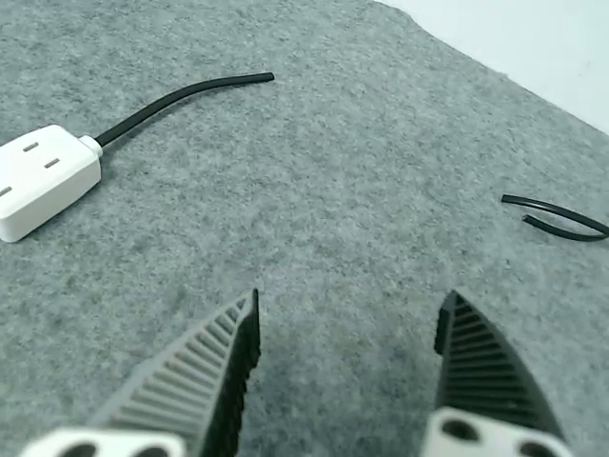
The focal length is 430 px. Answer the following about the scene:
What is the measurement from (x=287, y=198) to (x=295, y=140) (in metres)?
0.044

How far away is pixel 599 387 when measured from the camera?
0.726ft

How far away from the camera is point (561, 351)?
8.90 inches

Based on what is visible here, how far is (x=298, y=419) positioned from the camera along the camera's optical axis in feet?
0.547

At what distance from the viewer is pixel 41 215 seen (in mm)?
172

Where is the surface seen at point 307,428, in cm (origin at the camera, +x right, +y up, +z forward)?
(0.2, -7.7, 16.6)

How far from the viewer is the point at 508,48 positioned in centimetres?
36.7

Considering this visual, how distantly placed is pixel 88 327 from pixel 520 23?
38.2 centimetres

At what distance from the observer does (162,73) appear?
0.246 meters

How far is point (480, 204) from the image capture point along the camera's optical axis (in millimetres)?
270

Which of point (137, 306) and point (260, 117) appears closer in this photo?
point (137, 306)

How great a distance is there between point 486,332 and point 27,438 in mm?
145

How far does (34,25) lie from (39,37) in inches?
0.45

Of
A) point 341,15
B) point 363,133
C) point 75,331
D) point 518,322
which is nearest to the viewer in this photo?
point 75,331

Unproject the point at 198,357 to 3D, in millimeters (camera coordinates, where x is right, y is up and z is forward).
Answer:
(-23, -28, 95)

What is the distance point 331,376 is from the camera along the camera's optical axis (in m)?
0.180

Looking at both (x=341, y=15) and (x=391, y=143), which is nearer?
(x=391, y=143)

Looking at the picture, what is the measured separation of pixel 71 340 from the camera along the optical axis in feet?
0.518

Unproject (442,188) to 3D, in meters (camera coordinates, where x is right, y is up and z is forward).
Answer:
(0.088, 0.025, 0.267)

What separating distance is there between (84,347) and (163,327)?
0.092ft

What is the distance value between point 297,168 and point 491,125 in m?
0.177

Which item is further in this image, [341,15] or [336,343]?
[341,15]

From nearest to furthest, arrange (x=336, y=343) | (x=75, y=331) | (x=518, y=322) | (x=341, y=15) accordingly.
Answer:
(x=75, y=331) < (x=336, y=343) < (x=518, y=322) < (x=341, y=15)
